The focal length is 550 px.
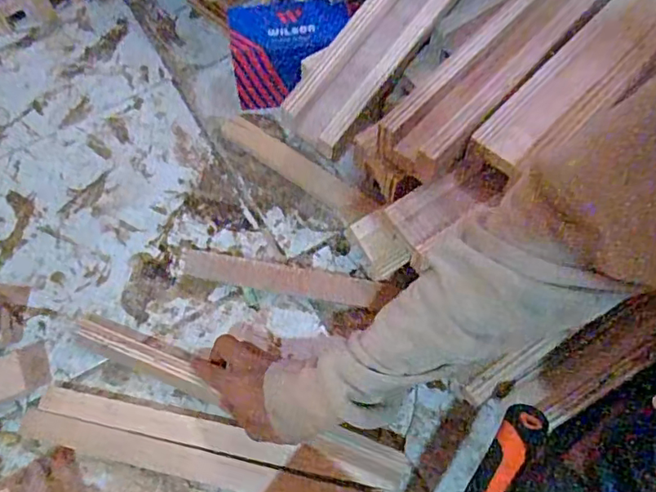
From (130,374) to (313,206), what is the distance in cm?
26.3

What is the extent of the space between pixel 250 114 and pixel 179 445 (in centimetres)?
38.5

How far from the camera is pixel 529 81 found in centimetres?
49.9

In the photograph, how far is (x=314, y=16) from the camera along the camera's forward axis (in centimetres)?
62.3

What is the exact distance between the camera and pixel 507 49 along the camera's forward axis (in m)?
0.51

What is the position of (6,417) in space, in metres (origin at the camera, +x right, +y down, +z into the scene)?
(-0.316, 0.168, 0.518)

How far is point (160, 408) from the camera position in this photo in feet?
1.72

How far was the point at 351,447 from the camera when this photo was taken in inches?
18.79

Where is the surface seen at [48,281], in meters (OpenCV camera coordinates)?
(-0.302, 0.039, 0.580)

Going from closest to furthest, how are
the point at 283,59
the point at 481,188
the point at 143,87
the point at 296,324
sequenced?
the point at 481,188 < the point at 296,324 < the point at 283,59 < the point at 143,87

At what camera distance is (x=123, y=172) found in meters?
0.64

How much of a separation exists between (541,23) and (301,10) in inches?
9.97

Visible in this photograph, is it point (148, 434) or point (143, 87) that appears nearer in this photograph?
point (148, 434)

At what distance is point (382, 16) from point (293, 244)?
24.4 centimetres

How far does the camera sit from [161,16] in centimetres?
74.6

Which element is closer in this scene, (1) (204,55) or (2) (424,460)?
(2) (424,460)

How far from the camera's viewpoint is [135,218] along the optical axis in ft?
2.01

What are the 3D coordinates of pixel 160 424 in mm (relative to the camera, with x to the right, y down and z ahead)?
(-159, 170, 507)

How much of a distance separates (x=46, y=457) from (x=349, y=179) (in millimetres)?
420

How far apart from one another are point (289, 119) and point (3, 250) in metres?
0.35

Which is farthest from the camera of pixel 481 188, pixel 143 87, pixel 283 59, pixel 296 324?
pixel 143 87

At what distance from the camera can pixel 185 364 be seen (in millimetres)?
516

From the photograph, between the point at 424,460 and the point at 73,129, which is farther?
the point at 73,129
